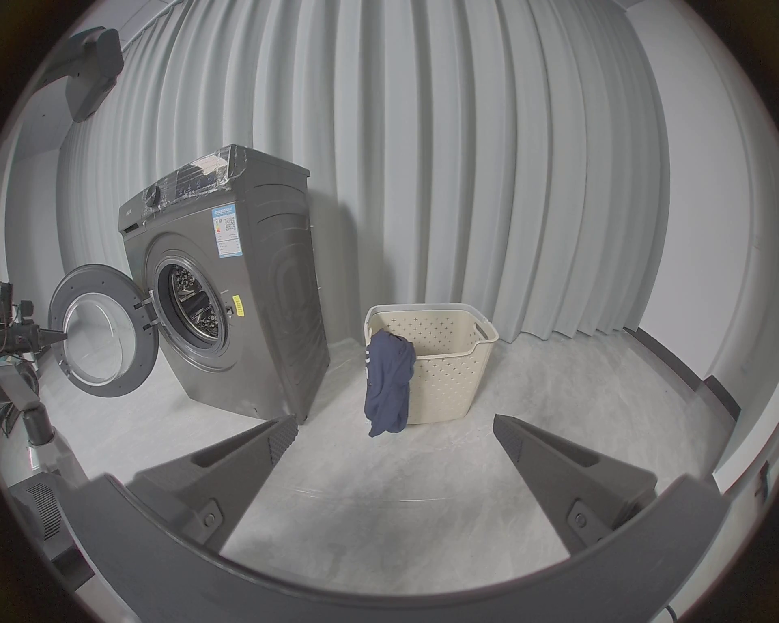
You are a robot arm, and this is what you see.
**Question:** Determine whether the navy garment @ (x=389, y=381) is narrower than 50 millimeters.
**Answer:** No.

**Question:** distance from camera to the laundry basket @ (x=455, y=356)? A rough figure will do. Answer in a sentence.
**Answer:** By my estimate, the laundry basket @ (x=455, y=356) is 550 millimeters from the camera.

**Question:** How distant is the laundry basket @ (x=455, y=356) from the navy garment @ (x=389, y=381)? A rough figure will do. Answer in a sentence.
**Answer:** A straight line from the navy garment @ (x=389, y=381) to the laundry basket @ (x=455, y=356) would be 195 millimeters long.

